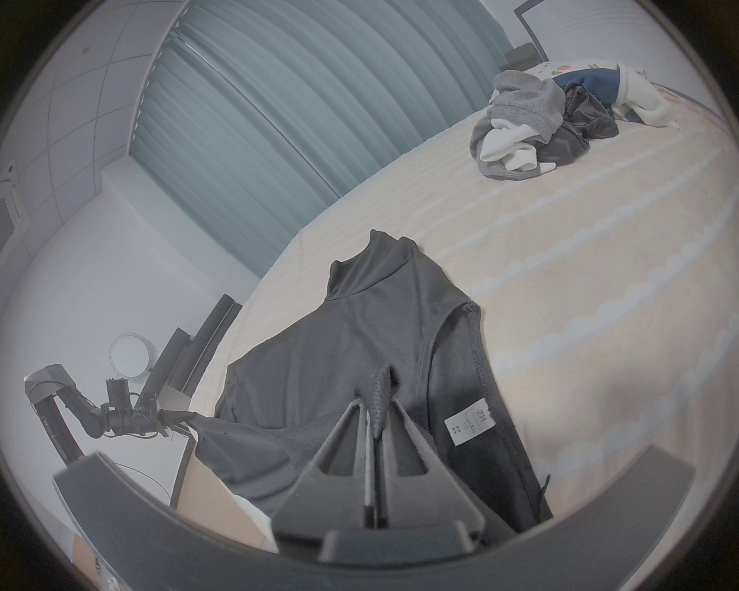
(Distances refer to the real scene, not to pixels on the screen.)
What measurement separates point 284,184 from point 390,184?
1252 millimetres

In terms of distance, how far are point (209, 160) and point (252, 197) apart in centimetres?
58.4

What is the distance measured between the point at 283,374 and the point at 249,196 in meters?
1.935

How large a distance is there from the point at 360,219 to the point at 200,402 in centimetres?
84.6

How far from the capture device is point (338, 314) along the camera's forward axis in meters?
0.299

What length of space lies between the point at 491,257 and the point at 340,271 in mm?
262

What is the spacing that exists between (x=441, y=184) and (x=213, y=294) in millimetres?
2567

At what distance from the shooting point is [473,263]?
0.199 metres

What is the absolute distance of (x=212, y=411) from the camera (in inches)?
16.06

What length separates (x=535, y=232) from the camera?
165 millimetres

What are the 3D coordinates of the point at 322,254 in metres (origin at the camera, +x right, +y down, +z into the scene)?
(-0.139, -0.125, 0.588)

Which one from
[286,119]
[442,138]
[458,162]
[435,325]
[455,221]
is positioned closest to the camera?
[435,325]

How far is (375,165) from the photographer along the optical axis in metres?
1.267

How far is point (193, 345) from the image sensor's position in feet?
5.358

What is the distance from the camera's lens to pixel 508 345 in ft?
0.422

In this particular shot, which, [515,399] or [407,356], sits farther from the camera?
[407,356]

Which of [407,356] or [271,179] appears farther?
[271,179]

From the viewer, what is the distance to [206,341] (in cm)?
174.0

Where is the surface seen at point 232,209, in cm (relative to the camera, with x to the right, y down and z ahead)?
(-139.7, -88.3, 169.9)

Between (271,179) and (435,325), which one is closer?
(435,325)

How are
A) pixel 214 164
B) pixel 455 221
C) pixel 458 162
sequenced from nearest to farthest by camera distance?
1. pixel 455 221
2. pixel 458 162
3. pixel 214 164

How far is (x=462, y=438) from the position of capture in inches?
4.08

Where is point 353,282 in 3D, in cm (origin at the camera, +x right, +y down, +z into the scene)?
(-2.5, -2.1, 33.2)
